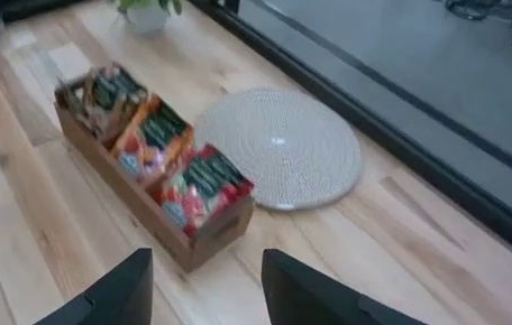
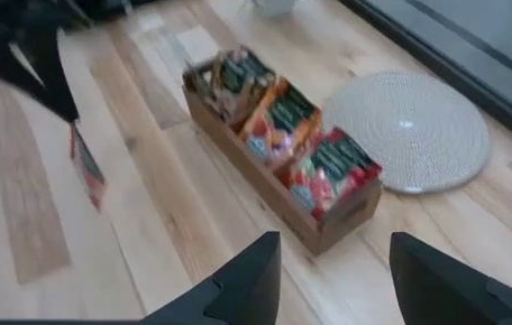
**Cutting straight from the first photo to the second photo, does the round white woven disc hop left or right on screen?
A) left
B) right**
B)

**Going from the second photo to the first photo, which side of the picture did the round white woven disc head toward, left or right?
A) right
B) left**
B)

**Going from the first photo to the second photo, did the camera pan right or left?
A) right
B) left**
B)

